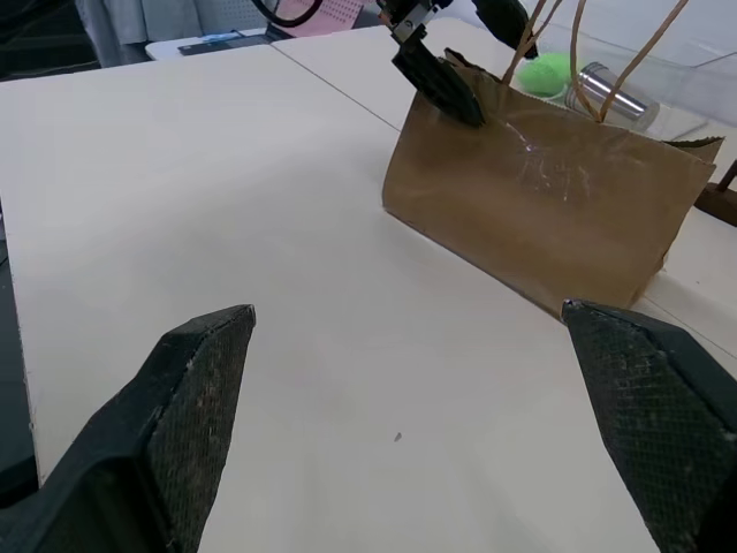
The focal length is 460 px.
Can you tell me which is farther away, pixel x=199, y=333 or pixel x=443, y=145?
Pixel x=443, y=145
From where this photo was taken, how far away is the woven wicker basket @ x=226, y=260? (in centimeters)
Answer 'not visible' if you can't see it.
not visible
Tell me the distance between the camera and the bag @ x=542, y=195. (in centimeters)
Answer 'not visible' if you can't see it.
30.2 centimeters
